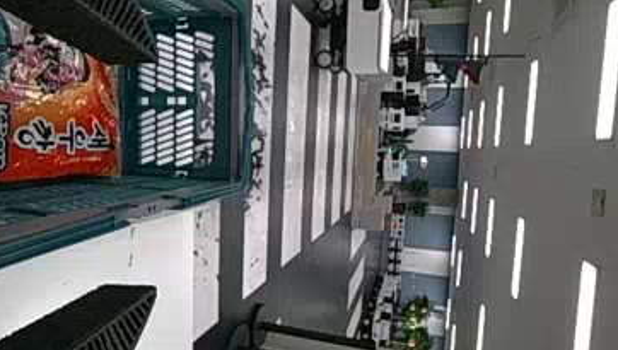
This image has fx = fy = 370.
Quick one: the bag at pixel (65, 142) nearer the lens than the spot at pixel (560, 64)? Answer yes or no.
yes
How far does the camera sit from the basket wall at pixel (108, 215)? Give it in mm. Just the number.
230
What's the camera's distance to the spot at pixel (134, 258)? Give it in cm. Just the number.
47.2
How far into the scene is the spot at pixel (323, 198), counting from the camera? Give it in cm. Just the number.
451.5
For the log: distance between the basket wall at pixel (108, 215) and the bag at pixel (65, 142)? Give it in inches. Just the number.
5.2
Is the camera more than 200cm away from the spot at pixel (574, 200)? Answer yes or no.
yes
